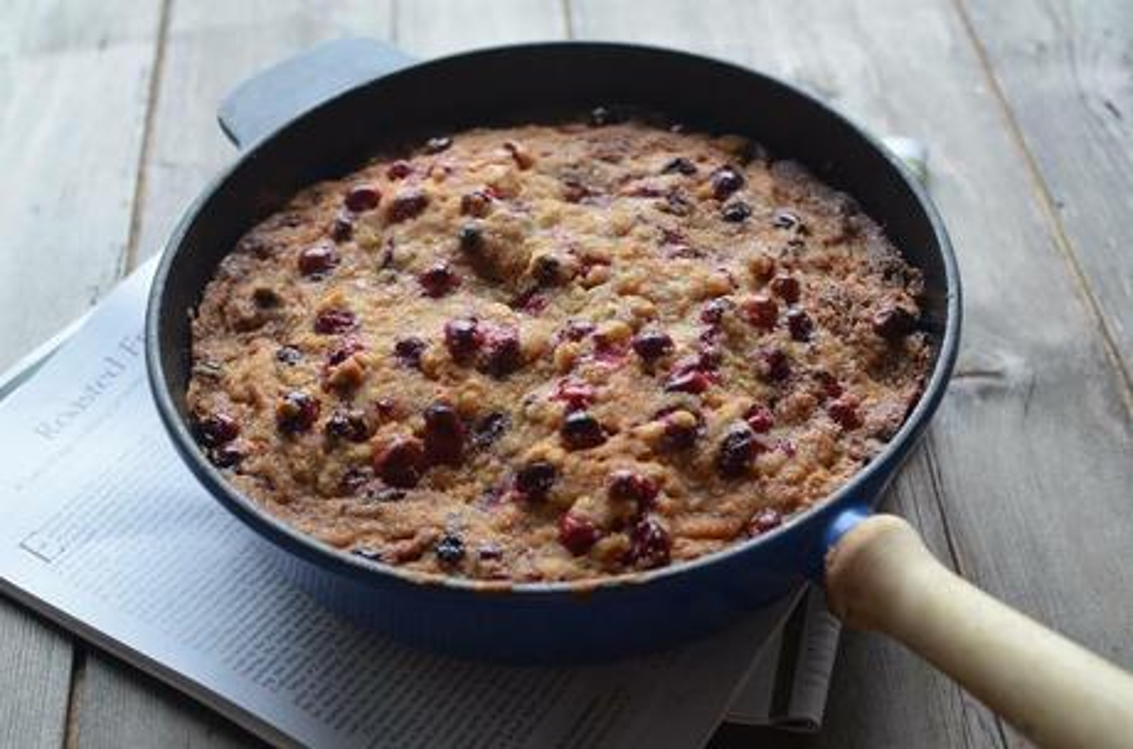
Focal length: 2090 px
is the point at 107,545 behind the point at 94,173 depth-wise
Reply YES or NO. NO.
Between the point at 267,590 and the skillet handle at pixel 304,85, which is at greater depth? The skillet handle at pixel 304,85.
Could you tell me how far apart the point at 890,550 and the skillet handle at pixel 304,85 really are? About 330 mm.
